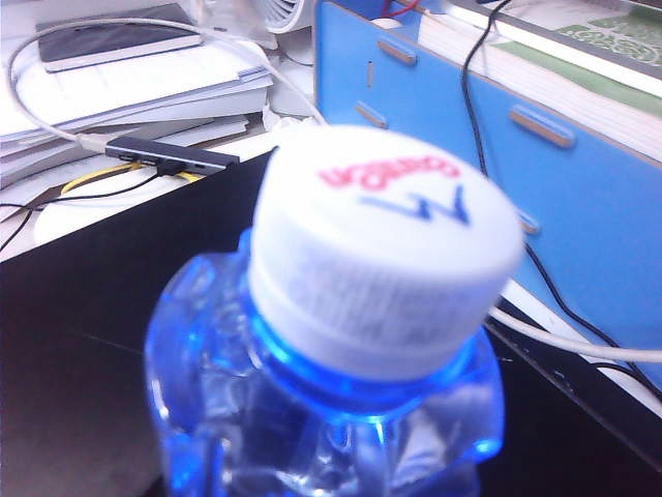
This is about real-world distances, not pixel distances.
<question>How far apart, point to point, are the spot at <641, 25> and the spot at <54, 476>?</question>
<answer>The vector from the spot at <641, 25> to the spot at <54, 476> has a length of 43.3 cm.</answer>
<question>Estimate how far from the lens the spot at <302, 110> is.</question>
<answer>The spot at <302, 110> is at a depth of 54.8 cm.</answer>
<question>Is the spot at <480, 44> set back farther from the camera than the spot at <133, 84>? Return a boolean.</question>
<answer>False</answer>
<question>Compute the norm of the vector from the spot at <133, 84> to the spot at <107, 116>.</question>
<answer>The spot at <107, 116> lies at a distance from the spot at <133, 84> of about 5.0 cm.</answer>
